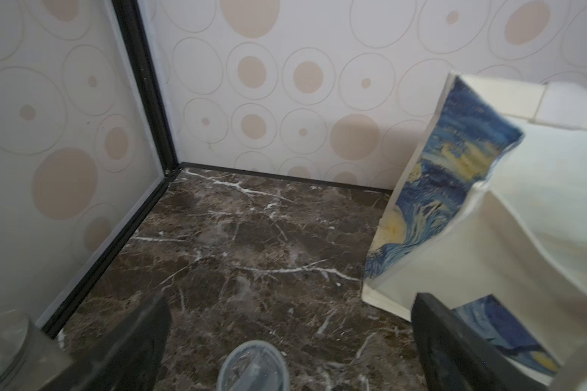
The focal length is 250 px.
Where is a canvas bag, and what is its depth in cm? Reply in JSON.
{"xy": [466, 251], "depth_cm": 19.3}
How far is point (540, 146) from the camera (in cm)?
24.3
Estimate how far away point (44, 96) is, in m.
0.340
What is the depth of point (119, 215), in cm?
50.1
